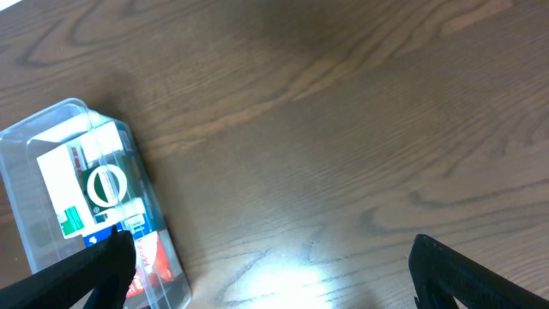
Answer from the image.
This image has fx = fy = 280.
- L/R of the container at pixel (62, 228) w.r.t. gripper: Left.
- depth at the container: 37.8 centimeters.
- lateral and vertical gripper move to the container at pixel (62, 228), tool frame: Left 28.9 centimeters, then down 18.0 centimeters.
